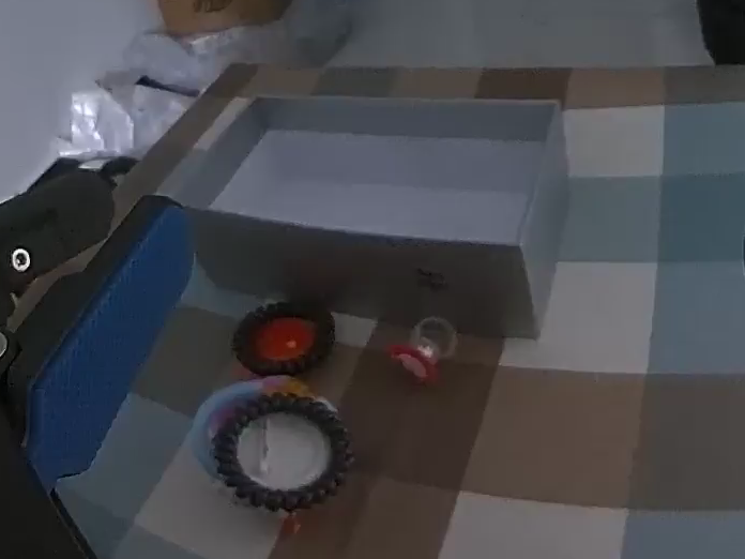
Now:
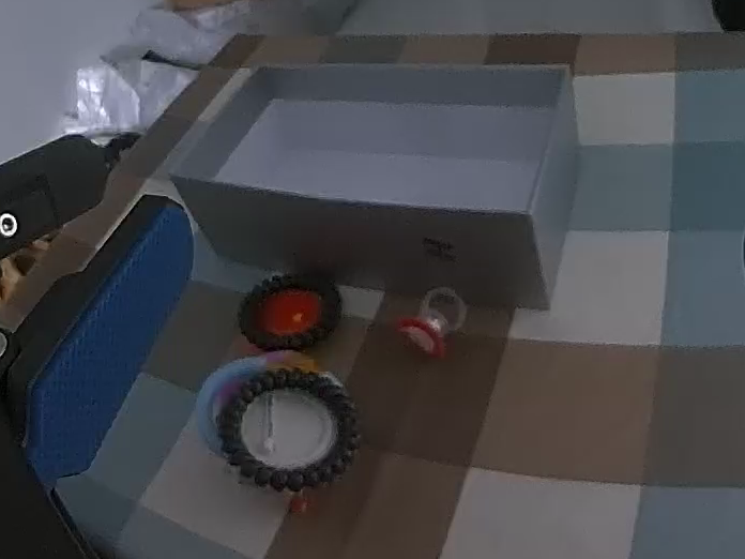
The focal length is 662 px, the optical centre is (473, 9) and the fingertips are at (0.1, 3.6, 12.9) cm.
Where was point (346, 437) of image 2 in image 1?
[339, 460]
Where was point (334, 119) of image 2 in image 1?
[328, 152]
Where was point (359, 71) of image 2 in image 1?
[352, 103]
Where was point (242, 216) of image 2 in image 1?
[237, 244]
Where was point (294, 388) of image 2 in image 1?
[289, 412]
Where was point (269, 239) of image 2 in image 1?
[263, 267]
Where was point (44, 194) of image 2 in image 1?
[54, 228]
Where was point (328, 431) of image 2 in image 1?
[321, 453]
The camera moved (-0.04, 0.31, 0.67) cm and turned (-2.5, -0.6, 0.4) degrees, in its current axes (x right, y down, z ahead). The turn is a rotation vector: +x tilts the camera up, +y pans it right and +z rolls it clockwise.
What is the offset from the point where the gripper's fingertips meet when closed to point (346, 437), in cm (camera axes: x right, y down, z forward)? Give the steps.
In image 1: (339, 460)
Lens distortion: too large to triangulate
Depth by eye: about 19.6 cm
Right of the camera: about -4.5 cm
Down from the camera: about 15.2 cm
From the fingertips = (right, down, depth) - fingertips = (-4.5, 15.2, 19.6) - (0.1, 3.6, 12.9) = (-4.6, 11.6, 6.7) cm
Would closing now pinch that exact spot? no
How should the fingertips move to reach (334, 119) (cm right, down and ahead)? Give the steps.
In image 1: (328, 152)
Lens distortion: small
Corrected for the turn = (328, 152) rotated by (2.5, 0.6, -0.4) degrees = (337, 123)
Parallax in y = 123 - 119 = 4 px, too small to triangulate
Depth by eye: about 36.9 cm
Right of the camera: about -8.0 cm
Down from the camera: about 6.3 cm
From the fingertips = (right, down, depth) - fingertips = (-8.0, 6.3, 36.9) - (0.1, 3.6, 12.9) = (-8.1, 2.7, 24.0) cm
Would closing now pinch that exact spot? no
